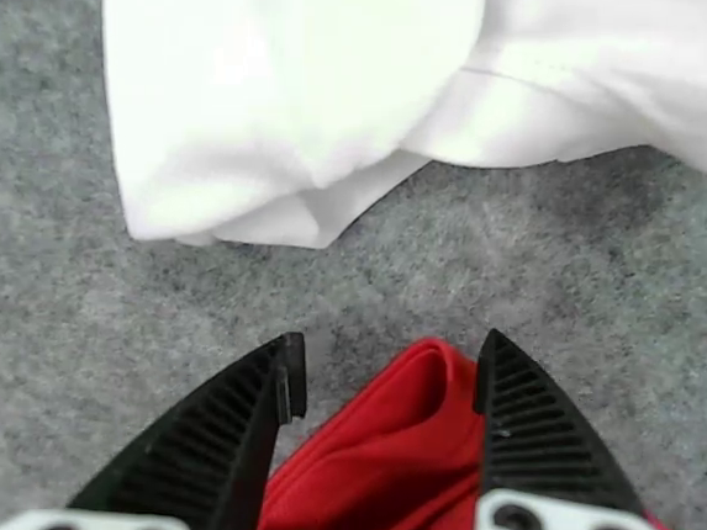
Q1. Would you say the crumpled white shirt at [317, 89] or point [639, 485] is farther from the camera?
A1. point [639, 485]

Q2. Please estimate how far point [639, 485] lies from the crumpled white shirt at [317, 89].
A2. 14.3 centimetres

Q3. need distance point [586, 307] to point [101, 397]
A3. 12.3 centimetres

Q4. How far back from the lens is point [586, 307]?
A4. 14.5 centimetres

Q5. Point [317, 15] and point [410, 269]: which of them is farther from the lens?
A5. point [410, 269]

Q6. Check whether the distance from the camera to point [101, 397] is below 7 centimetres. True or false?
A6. false

